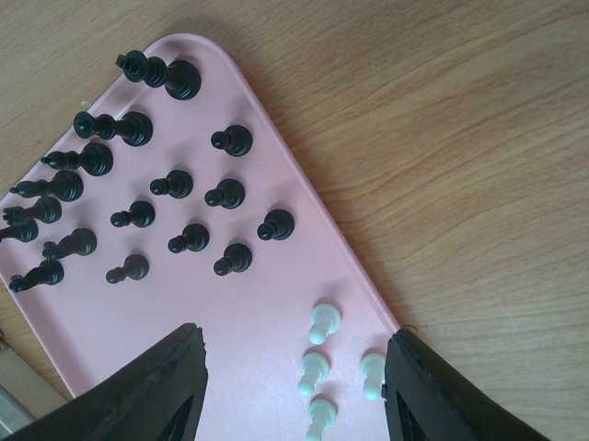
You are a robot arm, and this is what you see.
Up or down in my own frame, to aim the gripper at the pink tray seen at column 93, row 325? down
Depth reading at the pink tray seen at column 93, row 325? about 9.5 inches
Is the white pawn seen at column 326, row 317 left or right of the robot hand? right
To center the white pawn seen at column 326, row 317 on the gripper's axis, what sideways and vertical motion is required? right by 0.5 inches, down by 2.0 inches
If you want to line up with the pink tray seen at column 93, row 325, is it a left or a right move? left
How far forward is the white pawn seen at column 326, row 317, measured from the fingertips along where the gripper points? about 2.8 inches
